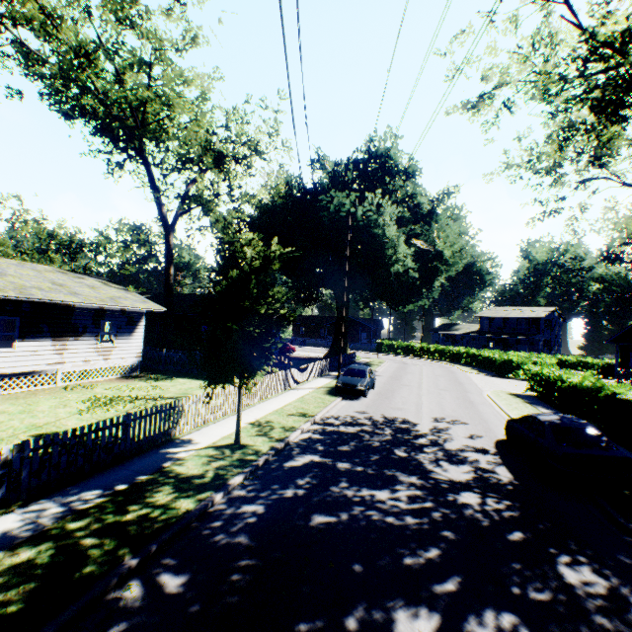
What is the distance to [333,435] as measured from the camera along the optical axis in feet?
39.6

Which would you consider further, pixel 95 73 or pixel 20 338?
pixel 95 73

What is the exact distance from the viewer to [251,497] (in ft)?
24.6

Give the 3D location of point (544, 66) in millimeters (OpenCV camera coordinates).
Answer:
(10919, -11910, 15094)

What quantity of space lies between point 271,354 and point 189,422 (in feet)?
14.3

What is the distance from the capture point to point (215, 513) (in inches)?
268

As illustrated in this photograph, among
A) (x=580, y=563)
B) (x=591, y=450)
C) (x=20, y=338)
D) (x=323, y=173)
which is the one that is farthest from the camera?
(x=323, y=173)

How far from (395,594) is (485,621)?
4.17ft

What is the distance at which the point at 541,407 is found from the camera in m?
19.3

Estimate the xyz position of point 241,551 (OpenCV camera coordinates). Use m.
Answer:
(-1.34, 4.25, 5.70)

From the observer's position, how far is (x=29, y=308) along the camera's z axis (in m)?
15.2

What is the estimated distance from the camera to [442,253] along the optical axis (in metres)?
35.9

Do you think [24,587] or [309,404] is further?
[309,404]

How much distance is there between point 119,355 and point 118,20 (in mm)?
20686

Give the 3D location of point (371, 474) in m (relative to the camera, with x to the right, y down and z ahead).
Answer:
(1.60, 4.54, 9.05)

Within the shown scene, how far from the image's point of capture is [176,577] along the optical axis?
16.6ft

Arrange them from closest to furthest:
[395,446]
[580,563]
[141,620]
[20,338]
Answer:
[141,620] → [580,563] → [395,446] → [20,338]

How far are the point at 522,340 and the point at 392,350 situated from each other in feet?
73.6

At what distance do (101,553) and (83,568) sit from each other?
13.1 inches

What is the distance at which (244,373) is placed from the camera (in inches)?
401

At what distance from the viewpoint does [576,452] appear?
28.5 feet

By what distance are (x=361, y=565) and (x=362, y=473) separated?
358 cm

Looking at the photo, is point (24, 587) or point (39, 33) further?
point (39, 33)
